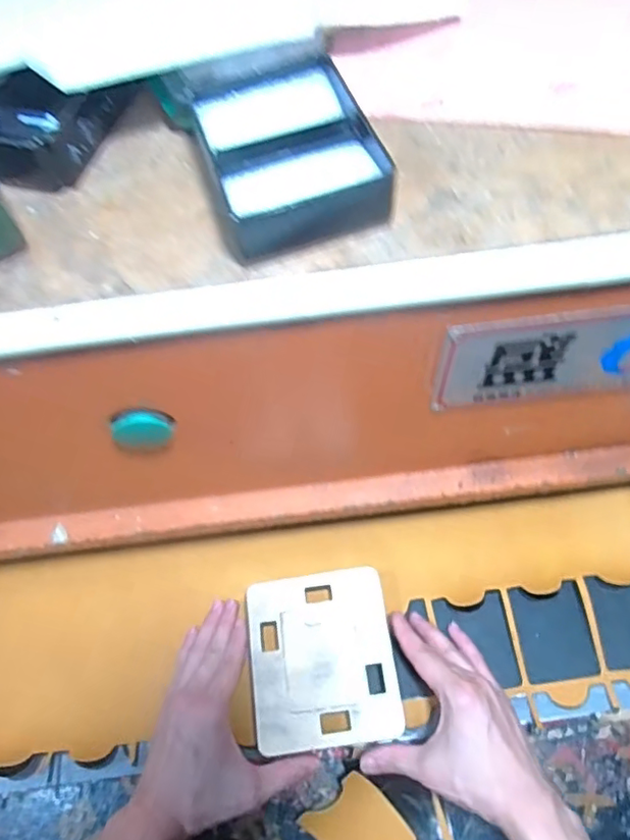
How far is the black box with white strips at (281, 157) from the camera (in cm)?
33.6
